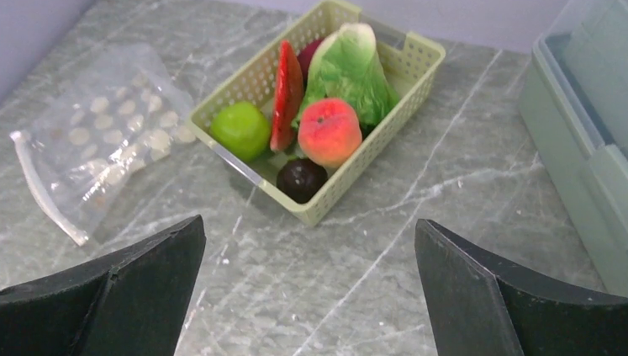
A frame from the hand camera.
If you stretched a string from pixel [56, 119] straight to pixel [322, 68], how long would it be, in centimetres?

about 46.7 cm

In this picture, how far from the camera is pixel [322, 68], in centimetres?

about 45.3 cm

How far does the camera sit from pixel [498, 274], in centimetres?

about 8.4 cm

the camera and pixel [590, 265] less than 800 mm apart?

yep

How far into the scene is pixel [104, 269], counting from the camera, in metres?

about 0.090 m

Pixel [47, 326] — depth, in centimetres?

about 6.6 cm

